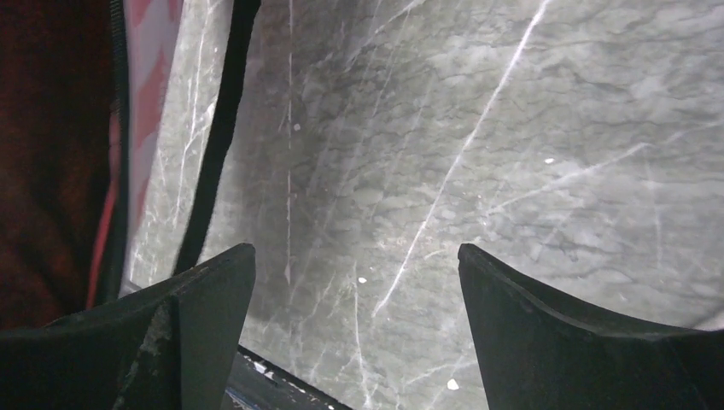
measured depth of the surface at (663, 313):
20.3 cm.
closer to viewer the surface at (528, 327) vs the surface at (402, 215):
The surface at (528, 327).
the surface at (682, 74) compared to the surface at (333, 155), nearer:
The surface at (682, 74).
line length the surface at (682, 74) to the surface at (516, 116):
8.0 cm.
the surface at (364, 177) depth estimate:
29.4 cm.
